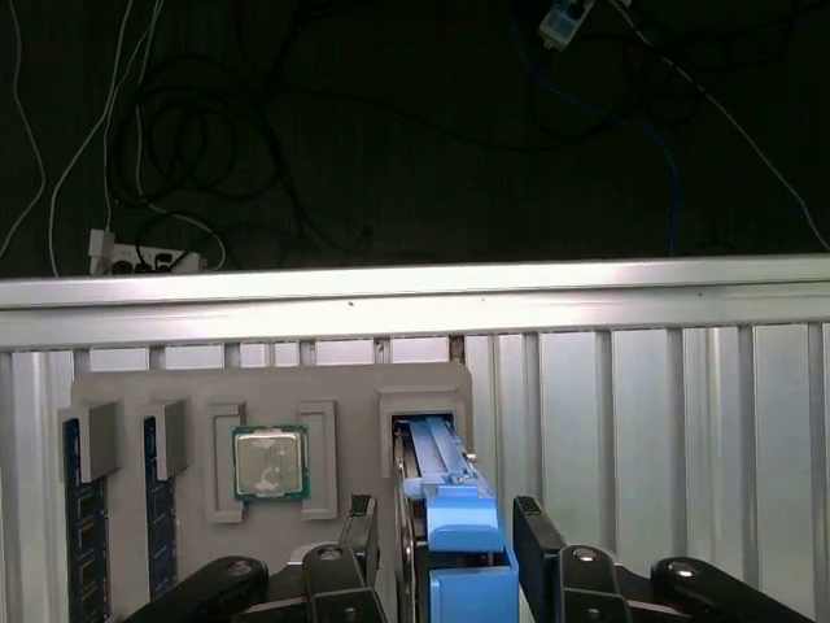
[request] What are the coordinates, in cm, of the processor chip in a camera-centered frame with axes x right, y down, z forward?
[reply] [-7.2, 7.1, 25.3]
[request] What is the position of the disk expressed in the camera frame? Axes: x right, y down, z forward. Answer in cm.
[reply] [0.9, 4.8, 12.2]
